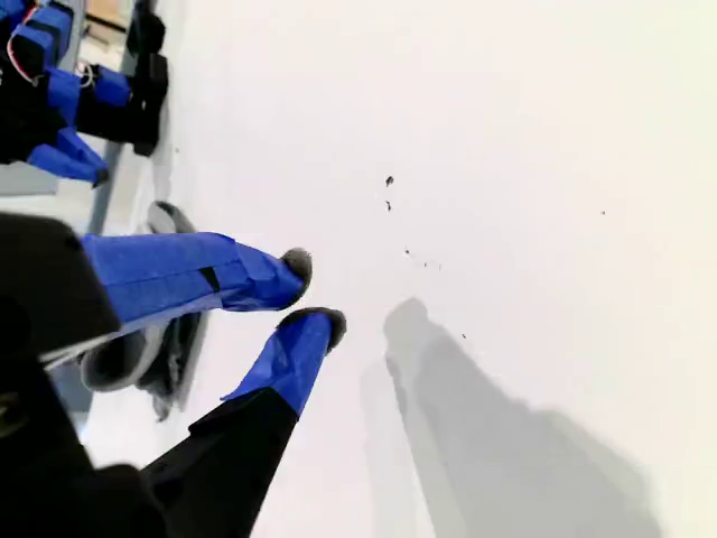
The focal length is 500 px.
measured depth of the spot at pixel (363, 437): 17.2 centimetres
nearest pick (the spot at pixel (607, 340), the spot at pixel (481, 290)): the spot at pixel (607, 340)
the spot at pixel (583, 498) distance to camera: 10.5 centimetres
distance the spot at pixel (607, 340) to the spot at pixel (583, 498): 3.3 centimetres
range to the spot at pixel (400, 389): 15.9 centimetres
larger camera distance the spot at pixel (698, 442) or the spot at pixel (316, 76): the spot at pixel (316, 76)
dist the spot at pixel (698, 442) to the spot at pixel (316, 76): 21.4 centimetres
